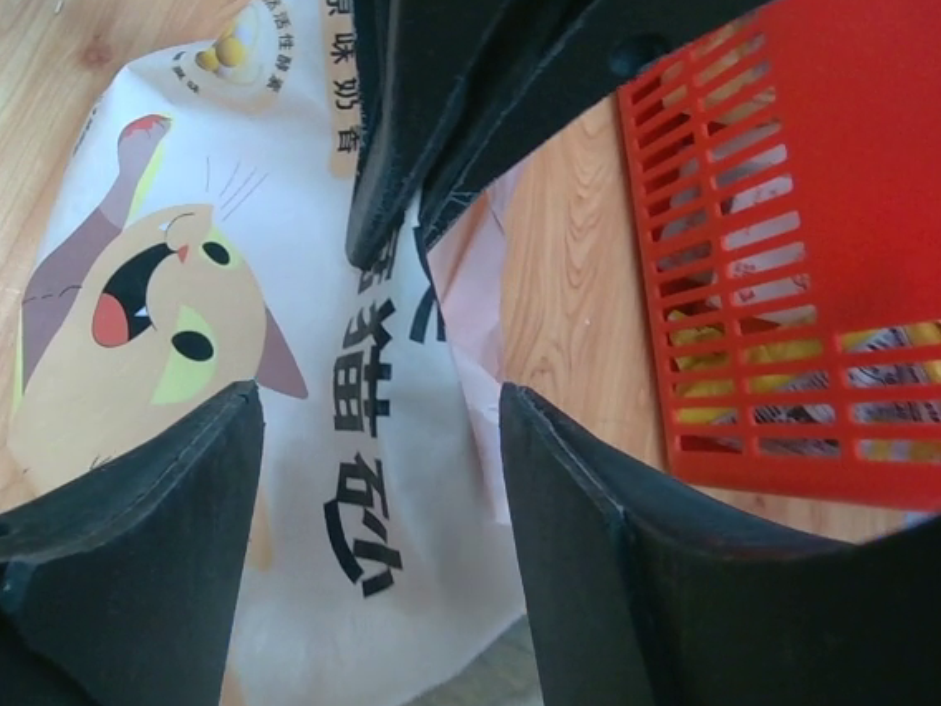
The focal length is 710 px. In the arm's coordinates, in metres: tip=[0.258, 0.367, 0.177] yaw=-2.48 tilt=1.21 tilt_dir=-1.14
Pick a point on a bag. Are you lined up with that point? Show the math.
Bag: pixel (197, 290)
Spot straight below the gripper: (355, 405)
Offset right in the picture ≈ -0.023 m
Offset up in the picture ≈ 0.033 m
Picture right, in the arm's axes = (cos(yaw), sin(yaw)) = (cos(-2.48), sin(-2.48)) = (-0.789, -0.614)
Picture up, in the arm's axes = (-sin(yaw), cos(yaw)) = (0.614, -0.789)
Move = offset right · picture right + offset up · picture up = -0.023 · (-0.789, -0.614) + 0.033 · (0.614, -0.789) = (0.038, -0.012) m
Target = tip + move = (0.258, 0.367) + (0.038, -0.012) = (0.296, 0.355) m
Length of the move = √(0.038² + (-0.012)²) = 0.040 m
Lined up (within 0.02 m)? 0.040 ≥ 0.02, so no
